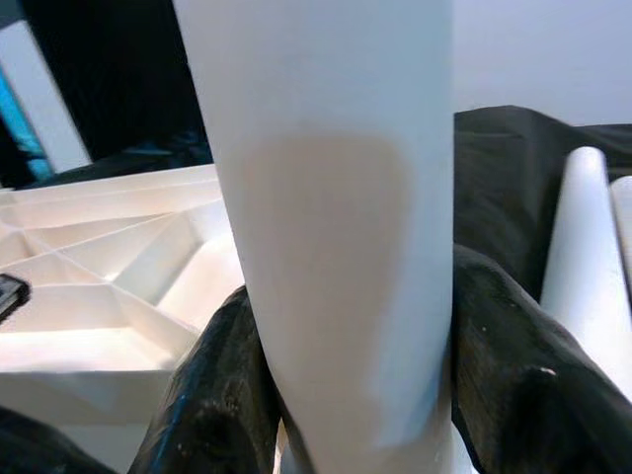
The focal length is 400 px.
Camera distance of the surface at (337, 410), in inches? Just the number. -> 2.6
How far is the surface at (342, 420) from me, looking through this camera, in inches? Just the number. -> 2.6
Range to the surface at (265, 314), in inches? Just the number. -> 2.4
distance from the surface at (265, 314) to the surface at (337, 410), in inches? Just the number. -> 0.8
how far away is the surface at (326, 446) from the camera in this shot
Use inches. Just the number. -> 2.7
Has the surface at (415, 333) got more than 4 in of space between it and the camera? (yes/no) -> No.
